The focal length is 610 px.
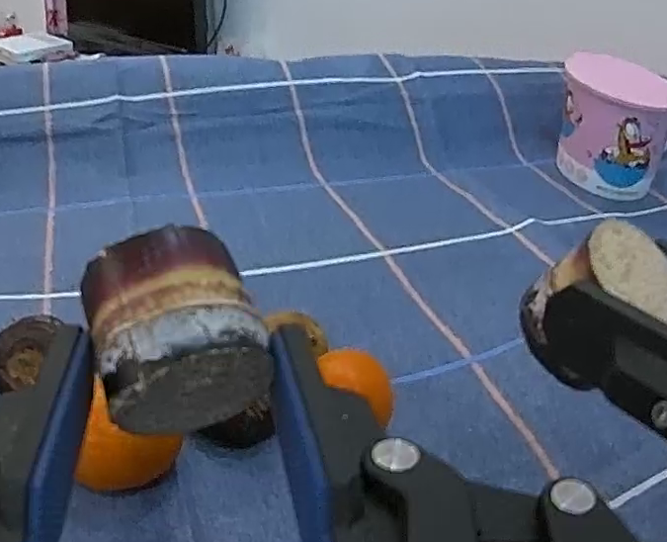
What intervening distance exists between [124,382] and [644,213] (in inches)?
16.40

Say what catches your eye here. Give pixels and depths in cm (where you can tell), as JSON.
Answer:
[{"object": "dark round fruit", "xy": [25, 354]}, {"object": "pink cartoon mug", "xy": [618, 136], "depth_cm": 40.1}]

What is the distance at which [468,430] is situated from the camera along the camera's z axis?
0.23 m

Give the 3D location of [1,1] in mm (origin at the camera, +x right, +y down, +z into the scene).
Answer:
(-1701, -1411, 2587)

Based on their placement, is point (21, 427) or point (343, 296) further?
point (343, 296)

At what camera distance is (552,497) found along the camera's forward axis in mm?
79

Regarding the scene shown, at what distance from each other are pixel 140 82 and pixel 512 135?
29.9cm

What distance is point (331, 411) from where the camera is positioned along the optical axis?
9.6 cm

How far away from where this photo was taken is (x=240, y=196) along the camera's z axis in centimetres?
37.6

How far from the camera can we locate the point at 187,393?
0.349 ft

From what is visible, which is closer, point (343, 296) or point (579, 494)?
point (579, 494)

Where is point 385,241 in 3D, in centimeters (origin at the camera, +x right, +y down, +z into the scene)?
(3.0, -1.6, 34.4)

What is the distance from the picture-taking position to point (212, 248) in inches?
4.61

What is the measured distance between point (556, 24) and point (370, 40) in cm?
48.0

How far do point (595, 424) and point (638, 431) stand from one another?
22 millimetres

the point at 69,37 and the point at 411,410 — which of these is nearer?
the point at 411,410

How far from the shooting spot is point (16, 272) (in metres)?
0.28

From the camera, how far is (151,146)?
38.7 cm
